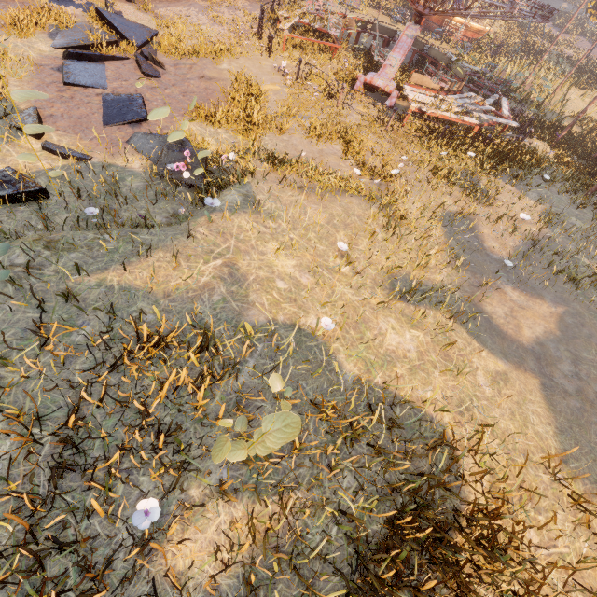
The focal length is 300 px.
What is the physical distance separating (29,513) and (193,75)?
464 inches

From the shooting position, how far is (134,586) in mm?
2449

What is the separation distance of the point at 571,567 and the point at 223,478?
3.76 metres

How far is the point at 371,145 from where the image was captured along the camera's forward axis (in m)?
9.31

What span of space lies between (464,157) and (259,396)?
11.0 metres

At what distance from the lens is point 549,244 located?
837 centimetres

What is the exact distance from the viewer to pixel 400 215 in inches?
278

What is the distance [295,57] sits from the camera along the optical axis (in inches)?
488

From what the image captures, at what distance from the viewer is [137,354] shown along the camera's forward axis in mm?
3484

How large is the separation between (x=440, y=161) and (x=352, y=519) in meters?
11.0

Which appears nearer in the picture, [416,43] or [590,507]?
[590,507]

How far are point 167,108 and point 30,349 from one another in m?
4.63

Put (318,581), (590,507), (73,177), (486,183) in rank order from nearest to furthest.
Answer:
(318,581) < (590,507) < (73,177) < (486,183)

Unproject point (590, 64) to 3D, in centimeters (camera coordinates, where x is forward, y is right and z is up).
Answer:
(2889, 2821, 2262)

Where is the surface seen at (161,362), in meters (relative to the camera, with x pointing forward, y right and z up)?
(3.36, -1.54, -0.72)

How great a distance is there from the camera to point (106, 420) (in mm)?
3047

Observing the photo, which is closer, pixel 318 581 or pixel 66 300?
pixel 318 581

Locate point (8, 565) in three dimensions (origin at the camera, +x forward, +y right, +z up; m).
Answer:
(2.34, -2.27, -2.09)

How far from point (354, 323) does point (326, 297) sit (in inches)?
24.0

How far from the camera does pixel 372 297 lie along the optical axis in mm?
4719

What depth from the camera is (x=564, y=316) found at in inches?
266

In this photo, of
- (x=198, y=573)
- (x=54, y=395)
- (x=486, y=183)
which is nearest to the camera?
(x=198, y=573)

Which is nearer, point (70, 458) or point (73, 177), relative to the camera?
point (70, 458)
